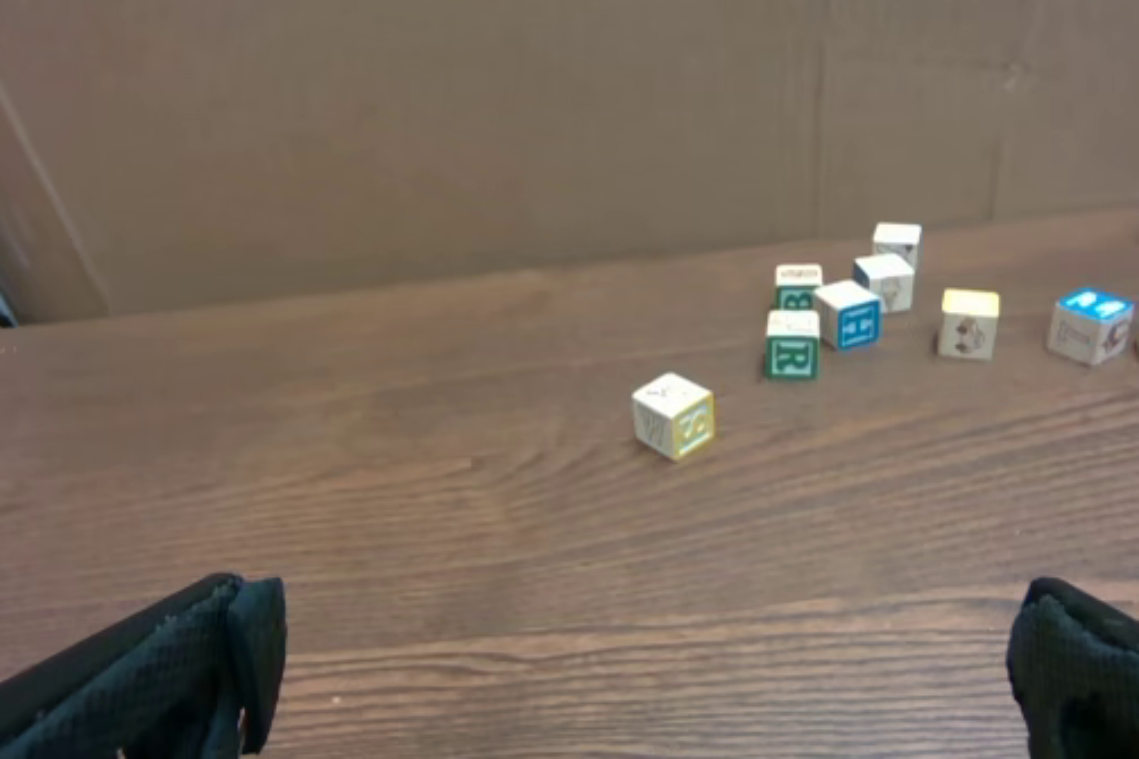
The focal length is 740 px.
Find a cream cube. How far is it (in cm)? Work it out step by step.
Position in the image: (879, 273)
Edge pixels: (884, 254), (884, 311)
Apparent size = 311 − 254 = 57 px
Physical size ≈ 3.8 cm
Depth = focal length × physical size ÷ apparent size = 740 × 3.8 ÷ 57 = 49.3 cm
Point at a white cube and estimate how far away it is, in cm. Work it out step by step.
Position in the image: (673, 404)
Edge pixels: (673, 374), (673, 458)
Apparent size = 458 − 374 = 84 px
Physical size ≈ 4.5 cm
Depth = focal length × physical size ÷ apparent size = 740 × 4.5 ÷ 84 = 39.6 cm
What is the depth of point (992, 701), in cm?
25.5
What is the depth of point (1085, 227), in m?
0.584
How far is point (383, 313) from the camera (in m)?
0.580
